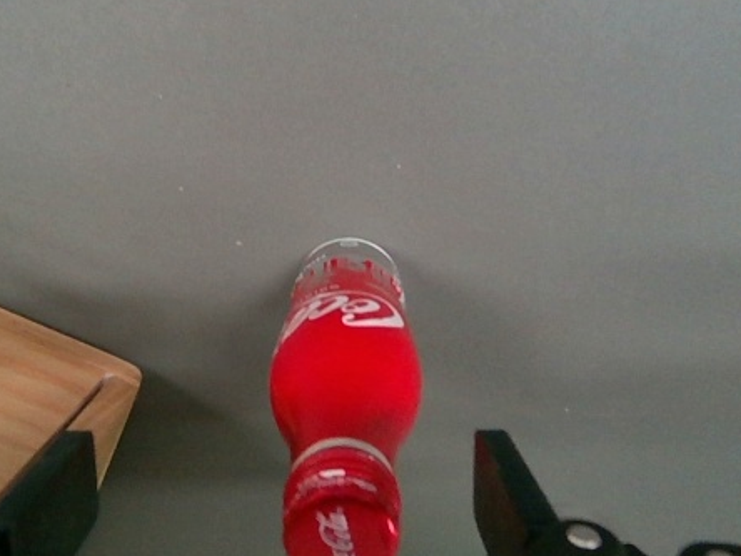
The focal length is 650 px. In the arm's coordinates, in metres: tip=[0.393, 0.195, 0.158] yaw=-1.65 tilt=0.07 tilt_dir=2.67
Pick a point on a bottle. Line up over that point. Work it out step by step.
Bottle: pixel (344, 408)
Spot straight below the gripper: (293, 356)
Offset right in the image ≈ 0.017 m
Offset up in the image ≈ -0.007 m
Image right, in the arm's axes = (cos(yaw), sin(yaw)) = (cos(-1.65), sin(-1.65)) = (-0.079, -0.997)
Image up, in the arm's axes = (-sin(yaw), cos(yaw)) = (0.997, -0.079)
Move = offset right * image right + offset up * image up = 0.017 * (-0.079, -0.997) + (-0.007) * (0.997, -0.079) = (-0.008, -0.016) m
New position = tip + move = (0.393, 0.195) + (-0.008, -0.016) = (0.385, 0.179) m
Distance to move = sqrt((-0.008)^2 + (-0.016)^2) = 0.018 m
Lined up to begin with (within 0.02 m)? 0.018 < 0.02, so yes
